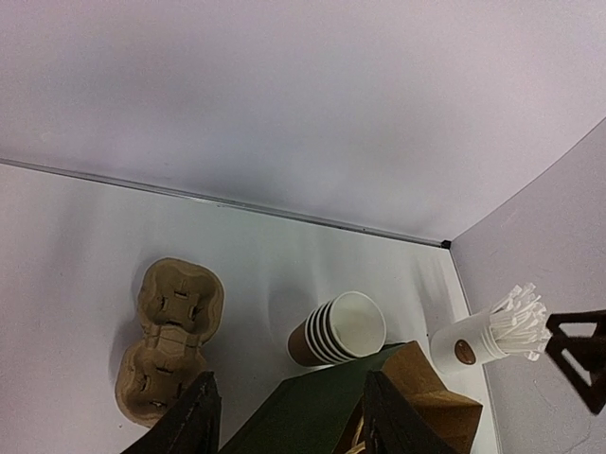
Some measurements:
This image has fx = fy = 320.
From the viewpoint of this photo, the moulded two-cup carrier at (x=182, y=293) is 41.7 centimetres away.
Seen from the wrist camera, the moulded two-cup carrier at (x=182, y=293) is offset from the fingertips by 15.4 centimetres left.
